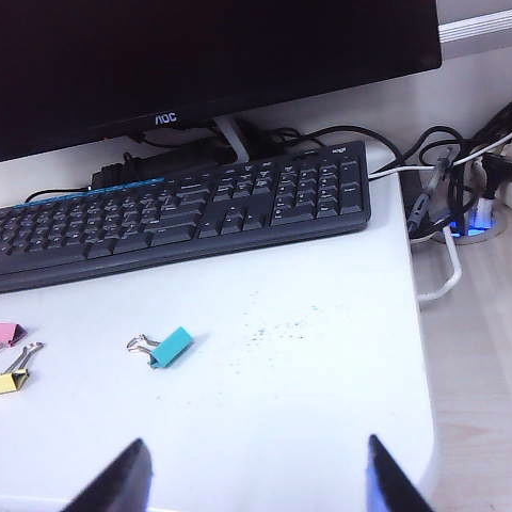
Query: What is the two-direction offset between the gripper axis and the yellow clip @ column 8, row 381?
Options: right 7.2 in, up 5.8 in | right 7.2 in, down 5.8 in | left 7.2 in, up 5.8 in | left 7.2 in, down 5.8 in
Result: left 7.2 in, down 5.8 in
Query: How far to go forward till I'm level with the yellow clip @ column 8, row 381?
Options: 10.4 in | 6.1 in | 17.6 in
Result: 6.1 in
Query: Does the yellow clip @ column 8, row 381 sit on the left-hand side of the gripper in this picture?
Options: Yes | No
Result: Yes
